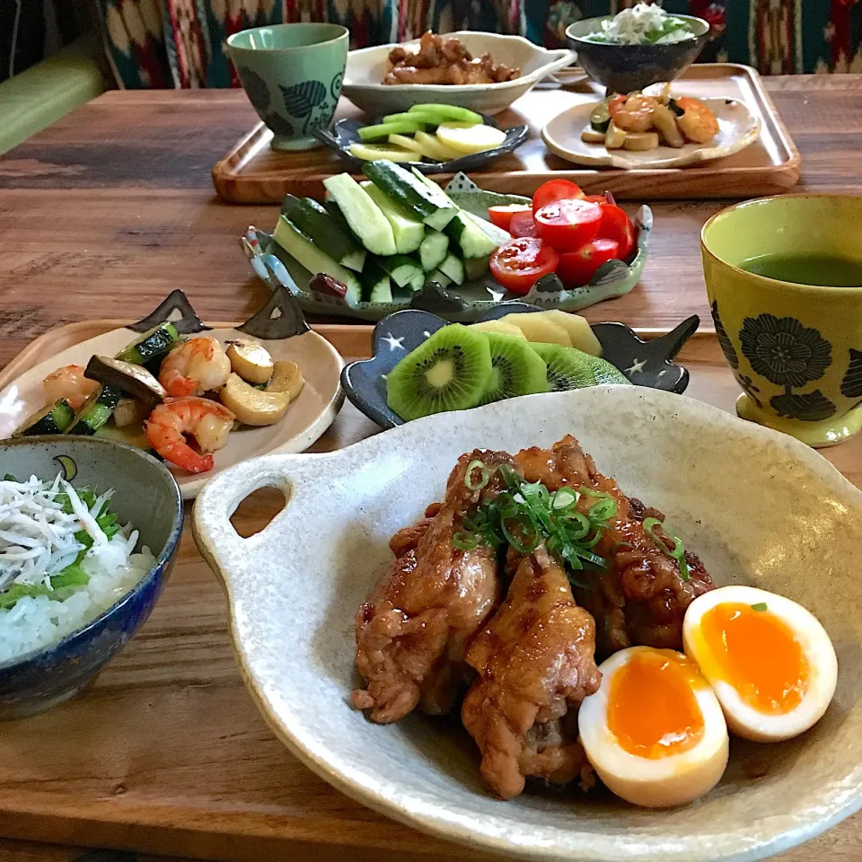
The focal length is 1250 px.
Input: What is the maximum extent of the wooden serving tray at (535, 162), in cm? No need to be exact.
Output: Approximately 36 cm
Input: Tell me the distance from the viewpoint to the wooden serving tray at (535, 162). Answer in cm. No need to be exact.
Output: Approximately 80 cm
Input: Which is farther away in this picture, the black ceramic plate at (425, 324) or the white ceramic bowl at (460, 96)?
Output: The white ceramic bowl
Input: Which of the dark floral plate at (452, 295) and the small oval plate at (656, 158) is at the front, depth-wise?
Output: The dark floral plate
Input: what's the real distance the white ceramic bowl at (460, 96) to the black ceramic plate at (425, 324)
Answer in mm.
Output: Approximately 313 mm
